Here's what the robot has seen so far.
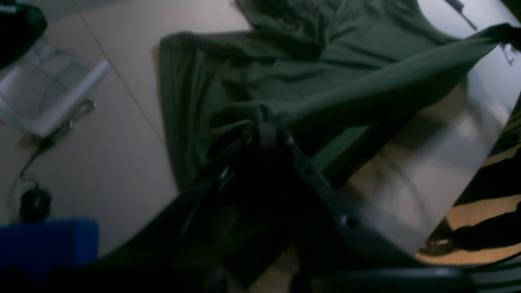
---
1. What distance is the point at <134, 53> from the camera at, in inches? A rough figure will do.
13 inches.
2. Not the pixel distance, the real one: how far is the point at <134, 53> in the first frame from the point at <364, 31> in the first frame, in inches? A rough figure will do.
17 inches.
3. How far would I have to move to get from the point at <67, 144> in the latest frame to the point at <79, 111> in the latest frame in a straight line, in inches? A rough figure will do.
2 inches.
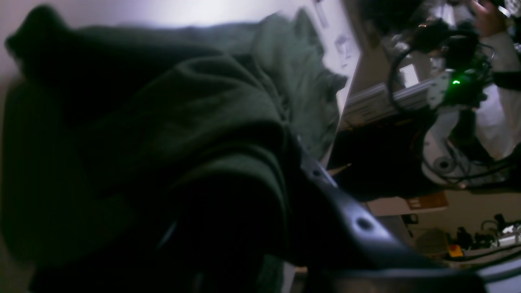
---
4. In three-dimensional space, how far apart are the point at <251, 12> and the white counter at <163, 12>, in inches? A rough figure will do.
6 inches.
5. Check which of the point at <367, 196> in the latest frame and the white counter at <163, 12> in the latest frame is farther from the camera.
The point at <367, 196> in the latest frame.
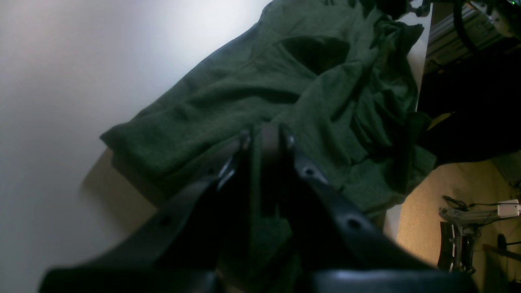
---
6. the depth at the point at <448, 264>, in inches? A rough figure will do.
60 inches.
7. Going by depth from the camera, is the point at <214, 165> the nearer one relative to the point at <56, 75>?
Yes.
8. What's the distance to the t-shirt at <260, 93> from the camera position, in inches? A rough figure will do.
6 inches.
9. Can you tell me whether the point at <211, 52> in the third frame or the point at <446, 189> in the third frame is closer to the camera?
The point at <211, 52> in the third frame.
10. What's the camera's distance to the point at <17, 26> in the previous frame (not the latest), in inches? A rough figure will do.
5 inches.
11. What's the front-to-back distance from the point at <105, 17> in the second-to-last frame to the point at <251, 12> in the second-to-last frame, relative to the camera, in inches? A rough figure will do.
6 inches.
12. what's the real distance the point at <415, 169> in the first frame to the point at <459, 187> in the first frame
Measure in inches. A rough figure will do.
3 inches.
